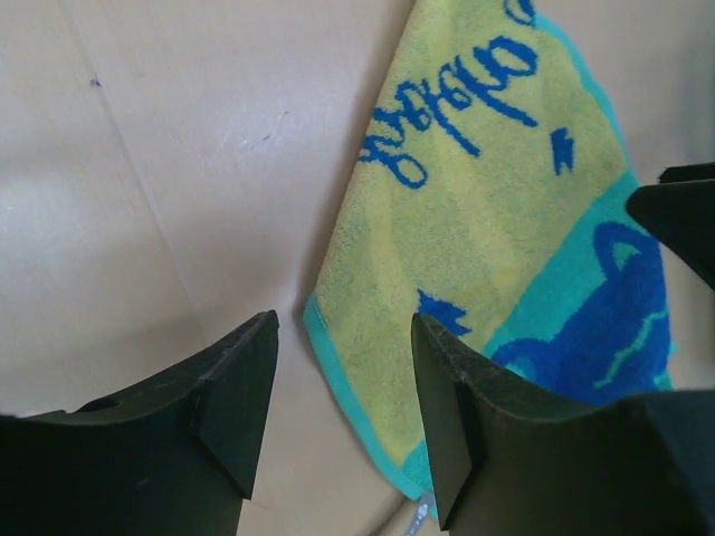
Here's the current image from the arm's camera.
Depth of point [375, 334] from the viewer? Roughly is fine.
approximately 213 mm
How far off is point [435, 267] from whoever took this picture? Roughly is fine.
approximately 219 mm
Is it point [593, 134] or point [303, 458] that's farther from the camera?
point [593, 134]
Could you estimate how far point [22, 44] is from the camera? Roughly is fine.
approximately 139 mm
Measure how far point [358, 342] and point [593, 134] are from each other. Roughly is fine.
approximately 196 mm
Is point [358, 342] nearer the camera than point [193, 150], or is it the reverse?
point [193, 150]
